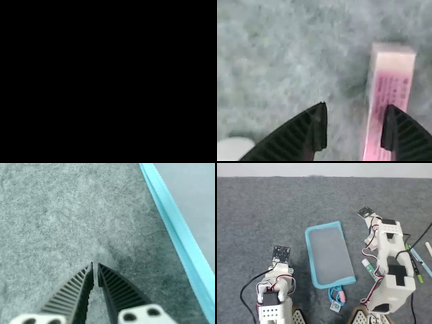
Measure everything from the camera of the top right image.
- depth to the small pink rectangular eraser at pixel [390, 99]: 128 millimetres
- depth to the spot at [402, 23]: 123 millimetres
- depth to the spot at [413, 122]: 115 millimetres
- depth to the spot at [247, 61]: 133 millimetres
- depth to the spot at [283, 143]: 107 millimetres
